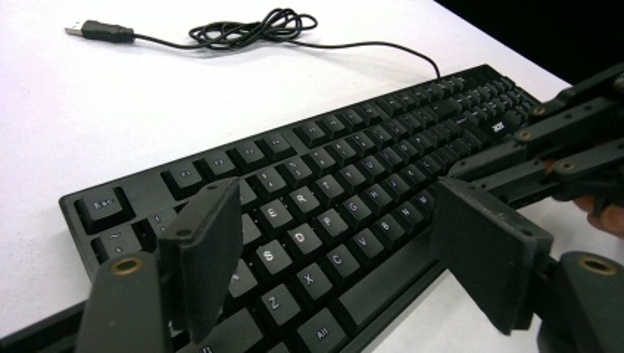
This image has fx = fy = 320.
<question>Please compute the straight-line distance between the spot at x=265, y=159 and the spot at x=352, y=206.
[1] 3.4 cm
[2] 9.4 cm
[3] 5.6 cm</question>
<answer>[3]</answer>
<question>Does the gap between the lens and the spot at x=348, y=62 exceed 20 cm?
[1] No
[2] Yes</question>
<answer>[2]</answer>
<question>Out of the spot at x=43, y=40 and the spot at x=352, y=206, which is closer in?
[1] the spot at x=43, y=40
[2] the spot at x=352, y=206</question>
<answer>[2]</answer>
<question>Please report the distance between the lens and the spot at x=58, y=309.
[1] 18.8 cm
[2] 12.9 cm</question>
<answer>[2]</answer>
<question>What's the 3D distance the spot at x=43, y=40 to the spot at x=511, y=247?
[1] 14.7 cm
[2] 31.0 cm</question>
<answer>[2]</answer>
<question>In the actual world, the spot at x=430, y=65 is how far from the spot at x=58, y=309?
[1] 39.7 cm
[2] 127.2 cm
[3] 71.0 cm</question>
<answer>[1]</answer>
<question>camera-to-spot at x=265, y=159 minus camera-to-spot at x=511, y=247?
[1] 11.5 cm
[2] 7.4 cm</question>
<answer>[1]</answer>
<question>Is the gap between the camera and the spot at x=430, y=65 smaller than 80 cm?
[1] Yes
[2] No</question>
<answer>[1]</answer>
